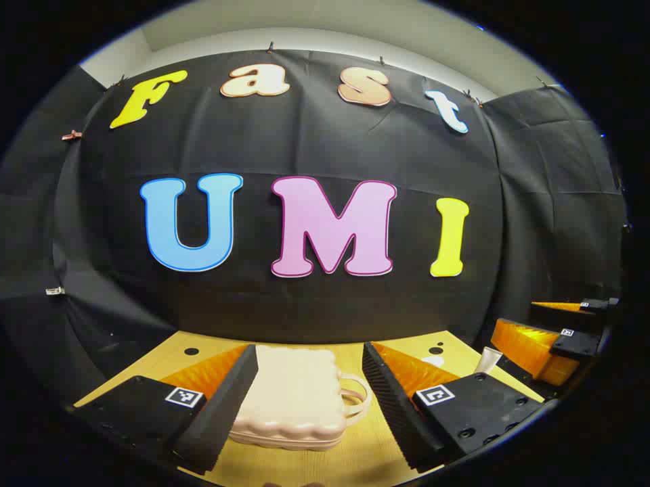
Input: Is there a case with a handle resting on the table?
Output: Yes, a case with a handle is resting on the table.
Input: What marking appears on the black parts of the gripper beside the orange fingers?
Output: Each black part bears a square black-and-white marker resembling a simple code.
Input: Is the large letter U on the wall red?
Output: No, the large letter U is blue.
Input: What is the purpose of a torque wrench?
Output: A torque wrench is used to tighten a fastener to a specified torque.
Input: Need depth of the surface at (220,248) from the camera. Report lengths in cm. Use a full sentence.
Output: The distance from the camera to the surface at (220,248) is 56.1 centimetres.
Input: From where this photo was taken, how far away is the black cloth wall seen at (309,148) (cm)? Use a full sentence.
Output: The black cloth wall seen at (309,148) lies at roughly 60.3 centimetres from the camera.
